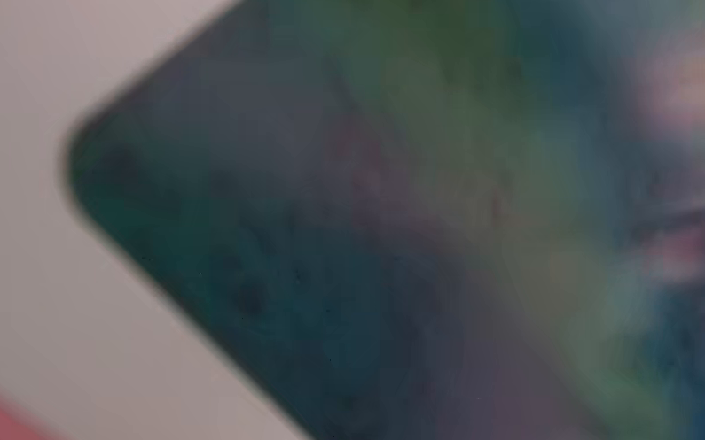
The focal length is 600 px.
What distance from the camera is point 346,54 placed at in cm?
5.4

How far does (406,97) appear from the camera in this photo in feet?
0.190

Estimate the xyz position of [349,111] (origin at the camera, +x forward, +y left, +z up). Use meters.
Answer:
(0.054, 0.000, 0.009)

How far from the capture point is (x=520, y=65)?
0.070m

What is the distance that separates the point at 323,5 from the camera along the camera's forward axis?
0.053 meters

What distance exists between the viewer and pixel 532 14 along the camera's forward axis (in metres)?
0.072

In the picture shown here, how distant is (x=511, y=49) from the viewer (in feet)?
0.225

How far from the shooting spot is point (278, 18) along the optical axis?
0.051 metres

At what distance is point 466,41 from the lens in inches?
2.49

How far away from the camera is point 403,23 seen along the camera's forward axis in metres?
0.058
